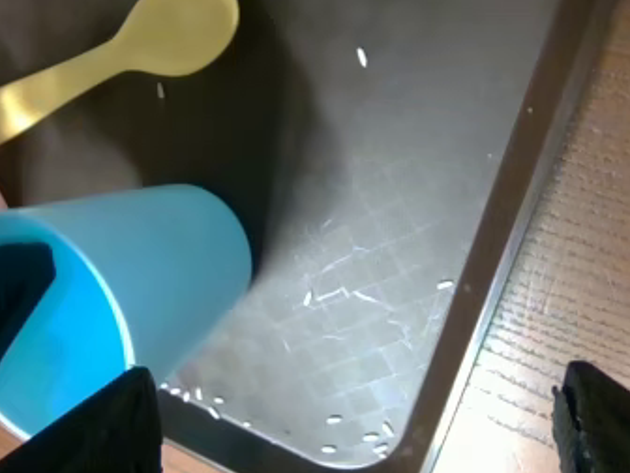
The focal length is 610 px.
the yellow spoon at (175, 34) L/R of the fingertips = left
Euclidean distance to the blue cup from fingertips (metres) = 0.120
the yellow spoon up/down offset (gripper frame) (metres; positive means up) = +0.032
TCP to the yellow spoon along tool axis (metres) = 0.155
